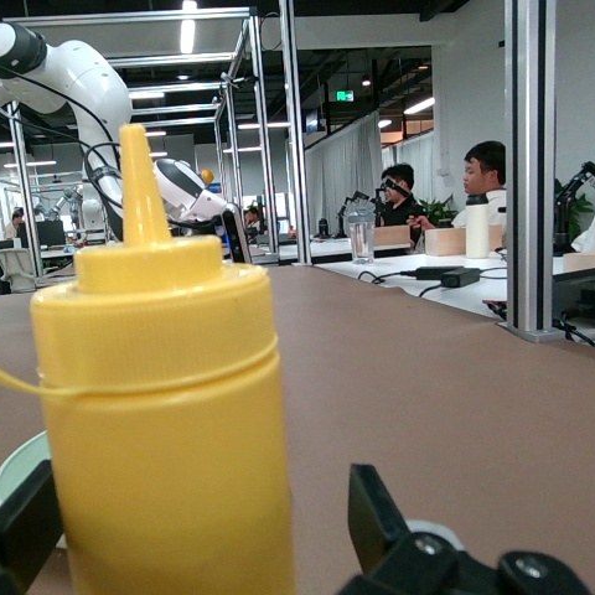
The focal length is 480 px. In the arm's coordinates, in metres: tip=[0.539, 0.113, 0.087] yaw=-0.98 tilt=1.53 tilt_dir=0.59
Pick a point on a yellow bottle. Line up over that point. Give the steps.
Yellow bottle: at (169, 458)
Spot straight below the gripper: below the image
Offset right in the image ≈ -0.003 m
Offset up in the image ≈ -0.056 m, ignoring height (the point only appears above the landing spot because of the viewpoint)
Image right, in the arm's axes = (cos(yaw), sin(yaw)) = (cos(-0.98), sin(-0.98)) = (0.557, -0.830)
Image up, in the arm's axes = (-sin(yaw), cos(yaw)) = (0.830, 0.557)
Move = offset right × image right + offset up × image up = -0.003 × (0.557, -0.830) + (-0.056) × (0.830, 0.557) = (-0.048, -0.029) m
Target = tip + move = (0.539, 0.113) + (-0.048, -0.029) = (0.491, 0.084) m
Distance to move = √((-0.048)² + (-0.029)²) = 0.056 m
Lined up to begin with (within 0.02 m)? 0.056 ≥ 0.02, so no
